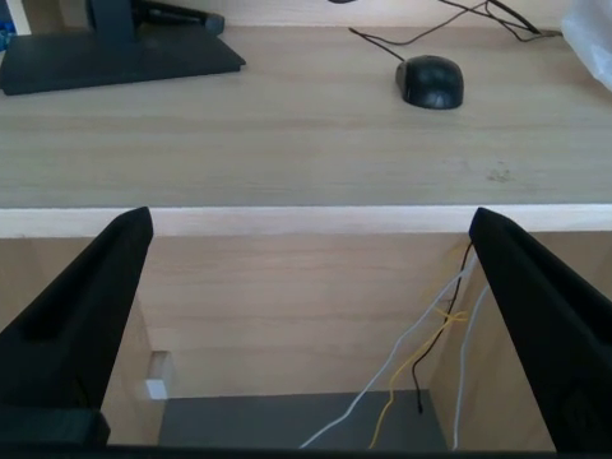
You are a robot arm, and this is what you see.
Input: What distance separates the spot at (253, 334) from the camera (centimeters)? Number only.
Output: 97.3
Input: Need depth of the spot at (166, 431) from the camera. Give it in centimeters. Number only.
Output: 102.5
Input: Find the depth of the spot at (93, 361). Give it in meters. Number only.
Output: 0.086
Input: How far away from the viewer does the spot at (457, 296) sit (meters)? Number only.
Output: 0.948
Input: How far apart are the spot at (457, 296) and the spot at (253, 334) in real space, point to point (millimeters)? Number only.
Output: 471
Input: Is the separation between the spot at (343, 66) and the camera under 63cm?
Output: yep
